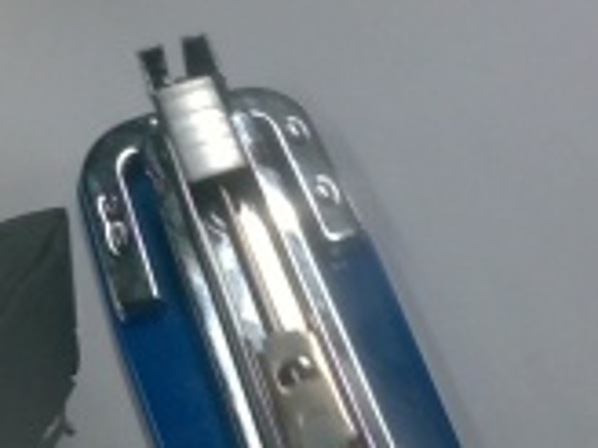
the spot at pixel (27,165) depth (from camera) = 19.2 centimeters.
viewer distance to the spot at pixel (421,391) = 14.9 centimeters.
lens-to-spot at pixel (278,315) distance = 13.8 centimeters.
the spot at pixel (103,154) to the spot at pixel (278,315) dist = 6.2 centimeters.
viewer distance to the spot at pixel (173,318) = 15.5 centimeters.
